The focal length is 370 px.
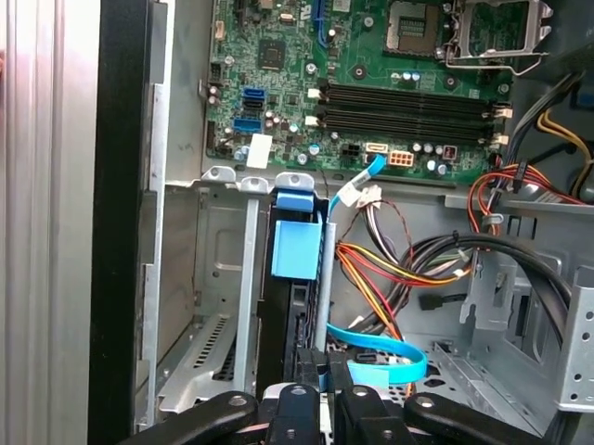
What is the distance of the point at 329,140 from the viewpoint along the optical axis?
0.298 meters

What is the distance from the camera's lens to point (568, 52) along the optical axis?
249mm

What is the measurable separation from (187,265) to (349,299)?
0.472 feet

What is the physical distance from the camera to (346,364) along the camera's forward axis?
0.470 feet

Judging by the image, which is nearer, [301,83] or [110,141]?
[110,141]

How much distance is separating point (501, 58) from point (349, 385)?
0.918 feet

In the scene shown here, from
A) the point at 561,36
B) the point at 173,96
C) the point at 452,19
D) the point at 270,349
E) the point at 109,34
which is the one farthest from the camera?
the point at 452,19

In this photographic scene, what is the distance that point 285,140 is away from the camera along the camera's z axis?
0.979ft

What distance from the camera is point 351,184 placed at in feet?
0.829

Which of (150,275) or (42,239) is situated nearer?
(150,275)

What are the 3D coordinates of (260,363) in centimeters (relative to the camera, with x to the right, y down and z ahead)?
(-1.8, 6.7, 17.9)

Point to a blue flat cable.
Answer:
(397, 373)

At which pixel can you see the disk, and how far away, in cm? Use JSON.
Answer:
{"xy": [297, 249], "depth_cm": 16.8}

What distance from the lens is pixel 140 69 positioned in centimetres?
14.3

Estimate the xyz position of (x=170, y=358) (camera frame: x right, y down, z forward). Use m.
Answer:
(-0.077, 0.079, 0.221)

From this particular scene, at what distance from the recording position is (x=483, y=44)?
286 millimetres

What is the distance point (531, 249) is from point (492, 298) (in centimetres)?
4.6

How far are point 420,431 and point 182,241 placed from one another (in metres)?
0.219

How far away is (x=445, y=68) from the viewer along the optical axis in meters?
0.292
